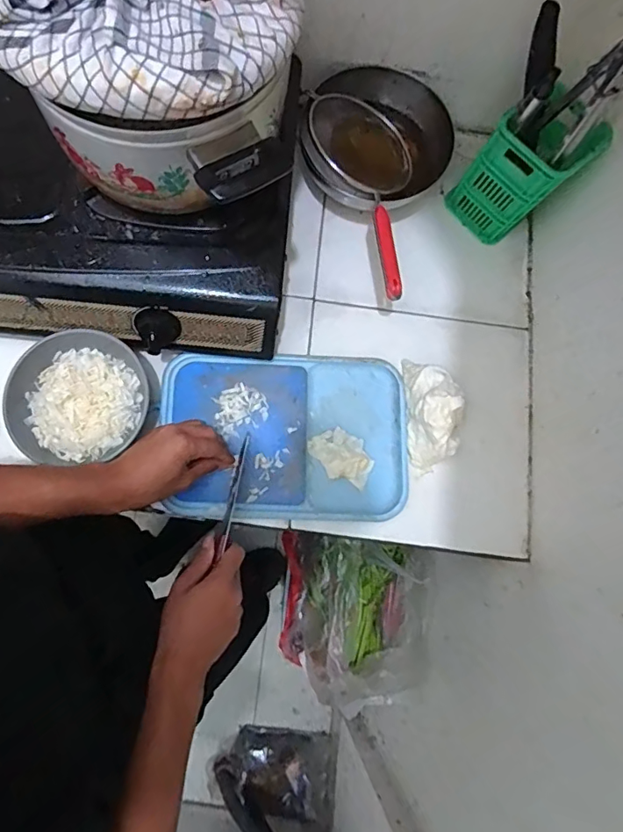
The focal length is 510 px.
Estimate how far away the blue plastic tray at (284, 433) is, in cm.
63.0
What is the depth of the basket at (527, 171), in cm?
64.2
